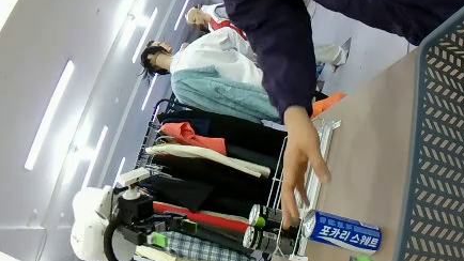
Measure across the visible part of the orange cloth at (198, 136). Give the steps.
Real span ≈ 34.0 cm
Edge pixels: (162, 127), (225, 143)
Apparent span = √((225 − 162)² + (143 − 127)²) = 65 px
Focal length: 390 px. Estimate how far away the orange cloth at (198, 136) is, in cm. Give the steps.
Distance = focal length × real span / apparent span = 390 × 34.0 / 65 = 204.0 cm
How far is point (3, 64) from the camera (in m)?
2.182
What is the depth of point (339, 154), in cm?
94.3
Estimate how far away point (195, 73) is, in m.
2.175
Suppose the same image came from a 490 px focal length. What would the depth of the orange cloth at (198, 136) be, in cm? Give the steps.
Distance = focal length × real span / apparent span = 490 × 34.0 / 65 = 256.3 cm
